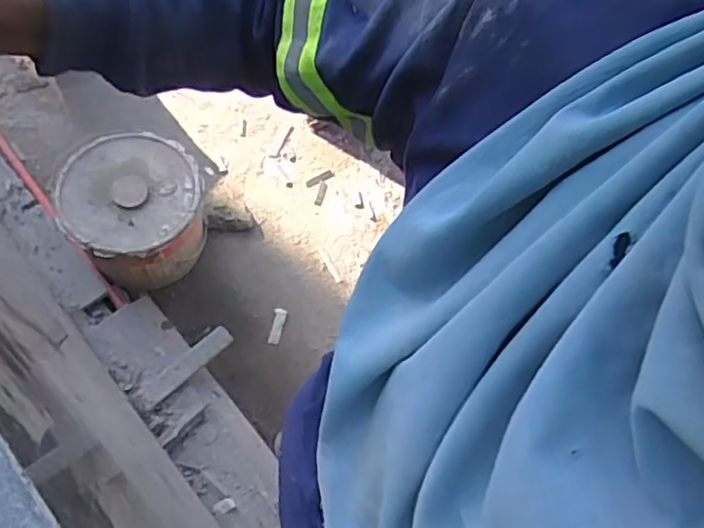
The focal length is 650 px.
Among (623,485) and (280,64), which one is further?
(280,64)

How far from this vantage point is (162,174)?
140.5 centimetres

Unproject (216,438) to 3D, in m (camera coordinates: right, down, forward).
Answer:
(-0.290, 0.376, 1.397)

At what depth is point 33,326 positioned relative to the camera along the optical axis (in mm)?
1332

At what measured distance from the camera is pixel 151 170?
1.403 m

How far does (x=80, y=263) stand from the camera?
152.1 cm

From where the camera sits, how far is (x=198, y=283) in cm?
154.2

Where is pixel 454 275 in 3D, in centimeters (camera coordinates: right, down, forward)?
(4.0, 0.4, 25.1)

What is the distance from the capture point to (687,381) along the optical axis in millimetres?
161

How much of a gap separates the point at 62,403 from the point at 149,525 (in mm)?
299

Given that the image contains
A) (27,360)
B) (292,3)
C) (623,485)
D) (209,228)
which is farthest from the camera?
(209,228)

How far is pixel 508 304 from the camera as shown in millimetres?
213

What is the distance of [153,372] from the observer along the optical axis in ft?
4.593

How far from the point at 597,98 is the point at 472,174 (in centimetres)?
5.4

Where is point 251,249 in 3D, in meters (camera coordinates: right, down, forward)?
(-0.246, -0.036, 1.589)

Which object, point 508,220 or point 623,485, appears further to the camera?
point 508,220

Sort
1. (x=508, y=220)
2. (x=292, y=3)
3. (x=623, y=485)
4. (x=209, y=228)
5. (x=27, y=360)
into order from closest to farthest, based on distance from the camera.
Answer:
(x=623, y=485) → (x=508, y=220) → (x=292, y=3) → (x=27, y=360) → (x=209, y=228)

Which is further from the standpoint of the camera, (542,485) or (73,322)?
(73,322)

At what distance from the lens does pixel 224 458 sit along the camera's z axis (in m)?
1.382

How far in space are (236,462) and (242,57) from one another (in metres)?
1.108

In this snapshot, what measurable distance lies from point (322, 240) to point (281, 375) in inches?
13.89

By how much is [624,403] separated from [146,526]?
130.1 cm
